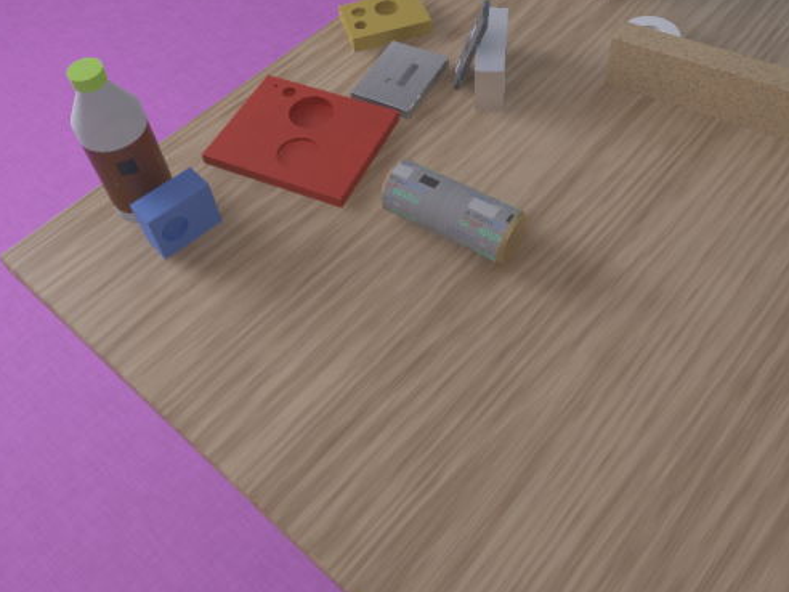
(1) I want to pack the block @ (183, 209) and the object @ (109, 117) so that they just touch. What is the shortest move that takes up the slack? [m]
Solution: ~0.017 metres
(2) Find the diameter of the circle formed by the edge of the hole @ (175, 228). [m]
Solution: ~0.028 metres
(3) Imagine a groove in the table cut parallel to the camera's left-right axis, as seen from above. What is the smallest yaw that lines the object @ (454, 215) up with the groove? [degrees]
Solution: ~34°
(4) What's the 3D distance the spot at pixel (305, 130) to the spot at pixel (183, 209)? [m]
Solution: ~0.164 metres
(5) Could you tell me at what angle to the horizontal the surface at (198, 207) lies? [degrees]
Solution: ~90°
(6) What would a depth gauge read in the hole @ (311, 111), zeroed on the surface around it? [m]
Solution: ~0.011 metres
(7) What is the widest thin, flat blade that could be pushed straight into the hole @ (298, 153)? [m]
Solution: ~0.045 metres
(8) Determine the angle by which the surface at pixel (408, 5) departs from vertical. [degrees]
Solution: ~90°
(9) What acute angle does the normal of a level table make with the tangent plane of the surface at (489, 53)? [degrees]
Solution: ~90°
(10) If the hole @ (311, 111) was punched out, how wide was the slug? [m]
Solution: ~0.049 metres
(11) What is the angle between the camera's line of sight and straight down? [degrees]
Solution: ~34°
